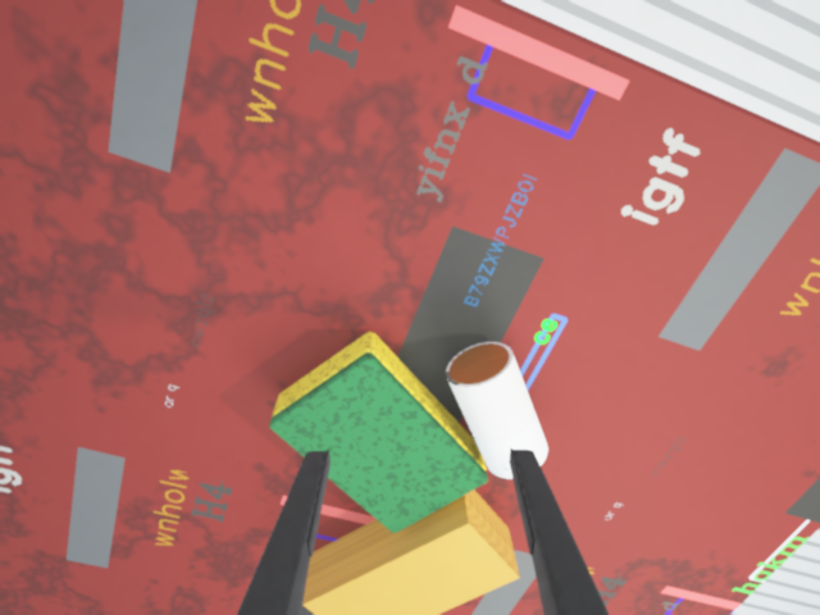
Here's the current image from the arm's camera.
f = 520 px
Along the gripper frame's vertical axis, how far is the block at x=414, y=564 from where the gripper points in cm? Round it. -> 13 down
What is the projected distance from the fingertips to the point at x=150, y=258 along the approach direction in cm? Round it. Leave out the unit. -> 9
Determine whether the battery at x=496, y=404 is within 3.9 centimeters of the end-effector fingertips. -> no
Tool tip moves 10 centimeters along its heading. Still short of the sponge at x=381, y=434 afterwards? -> no
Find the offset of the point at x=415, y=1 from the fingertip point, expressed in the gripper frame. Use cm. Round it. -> 0 to the left, then 13 up, then 9 forward
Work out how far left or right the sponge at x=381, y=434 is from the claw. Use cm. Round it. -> 2 to the left
